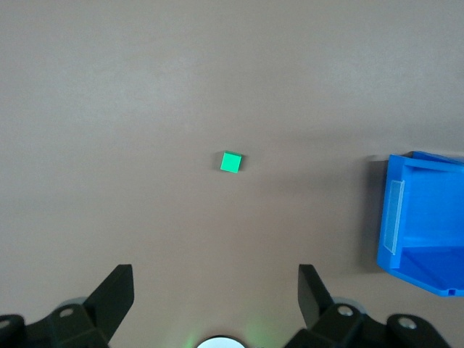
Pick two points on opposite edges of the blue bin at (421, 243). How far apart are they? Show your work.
Real span ~ 26.3 cm
Opposite edges: (420, 152), (420, 287)
Span in the image = 287 - 152 = 135 px
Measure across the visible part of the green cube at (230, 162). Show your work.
Real span ~ 4.0 cm
Opposite edges: (228, 171), (233, 152)
Span in the image = sqrt((233 - 228)**2 + (171 - 152)**2) = 20 px
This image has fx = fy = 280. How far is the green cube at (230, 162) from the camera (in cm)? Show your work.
Depth = focal length * real span / span in the image = 280 * 4.0 / 20 = 56.0 cm
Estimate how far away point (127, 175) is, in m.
0.59
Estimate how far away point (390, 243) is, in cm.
57.3
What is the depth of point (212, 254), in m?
0.63
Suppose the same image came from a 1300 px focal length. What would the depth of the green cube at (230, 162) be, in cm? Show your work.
Depth = focal length * real span / span in the image = 1300 * 4.0 / 20 = 260.0 cm
